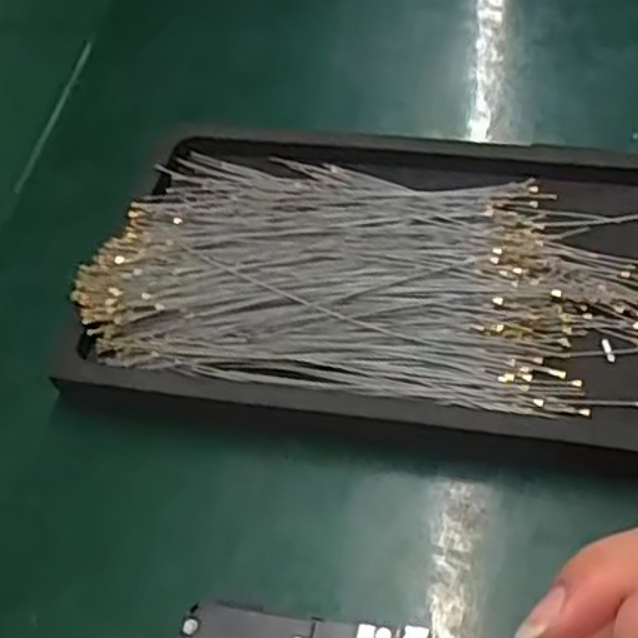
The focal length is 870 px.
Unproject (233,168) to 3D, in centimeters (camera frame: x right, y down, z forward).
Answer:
(-3.9, -7.1, 42.6)

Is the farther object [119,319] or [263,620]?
[119,319]

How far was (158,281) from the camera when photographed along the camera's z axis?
0.374 m

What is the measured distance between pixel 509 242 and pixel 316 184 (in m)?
0.100

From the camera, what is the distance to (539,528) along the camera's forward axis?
306mm

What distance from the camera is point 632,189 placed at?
381mm

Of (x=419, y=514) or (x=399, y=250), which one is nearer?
(x=419, y=514)

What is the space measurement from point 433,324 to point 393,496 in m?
0.070

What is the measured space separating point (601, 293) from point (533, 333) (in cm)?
3.6

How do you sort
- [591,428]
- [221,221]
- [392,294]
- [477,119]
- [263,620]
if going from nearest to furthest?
1. [263,620]
2. [591,428]
3. [392,294]
4. [221,221]
5. [477,119]

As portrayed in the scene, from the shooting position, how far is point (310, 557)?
31.3 cm

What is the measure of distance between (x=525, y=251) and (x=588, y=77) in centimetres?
14.6

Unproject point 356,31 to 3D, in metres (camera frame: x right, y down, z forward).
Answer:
(0.022, -0.161, 0.504)

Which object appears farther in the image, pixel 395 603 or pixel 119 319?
pixel 119 319

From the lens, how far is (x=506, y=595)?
293mm

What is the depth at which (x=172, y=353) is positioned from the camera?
0.359 metres

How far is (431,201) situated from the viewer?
38.6cm

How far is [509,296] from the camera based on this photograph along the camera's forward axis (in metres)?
0.341

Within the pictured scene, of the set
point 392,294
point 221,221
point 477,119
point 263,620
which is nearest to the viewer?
point 263,620

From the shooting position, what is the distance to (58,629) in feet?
1.025

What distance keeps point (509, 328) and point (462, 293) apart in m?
0.023

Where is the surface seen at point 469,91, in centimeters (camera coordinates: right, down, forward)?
(7.9, -11.8, 45.6)

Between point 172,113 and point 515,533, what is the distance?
0.991 ft
